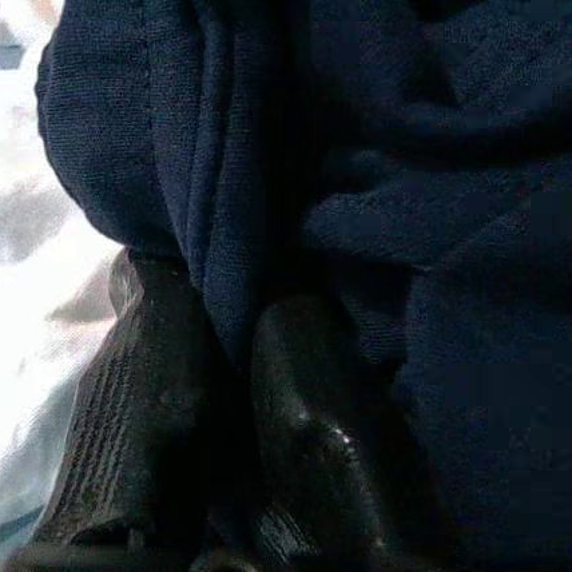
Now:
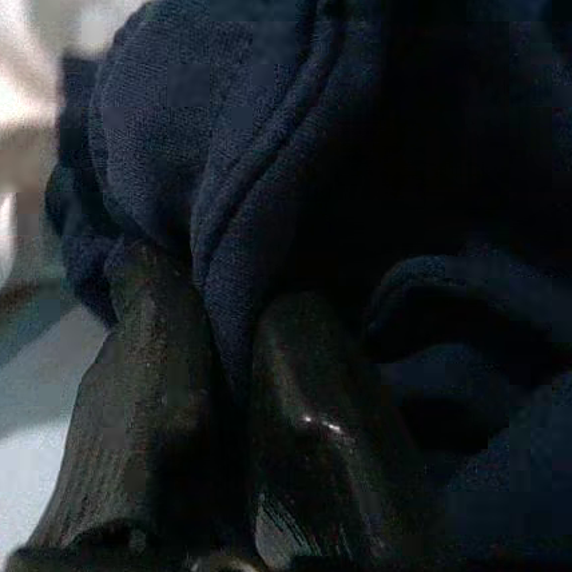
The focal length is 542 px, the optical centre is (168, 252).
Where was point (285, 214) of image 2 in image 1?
moved
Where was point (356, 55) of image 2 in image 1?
moved
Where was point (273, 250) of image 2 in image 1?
moved
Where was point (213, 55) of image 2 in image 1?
moved
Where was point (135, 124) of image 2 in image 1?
moved
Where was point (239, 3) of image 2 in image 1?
moved
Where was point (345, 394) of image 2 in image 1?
on the gripper
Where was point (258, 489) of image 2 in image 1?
on the gripper
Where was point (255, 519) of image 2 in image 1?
on the gripper
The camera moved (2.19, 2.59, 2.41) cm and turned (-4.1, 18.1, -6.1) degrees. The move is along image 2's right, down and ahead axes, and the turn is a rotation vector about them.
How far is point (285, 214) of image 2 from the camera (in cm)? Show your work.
Match in image 1: it moved, so can't triangulate
Depth: about 7.1 cm
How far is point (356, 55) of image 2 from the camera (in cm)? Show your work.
Match in image 1: it moved, so can't triangulate
Depth: about 7.0 cm
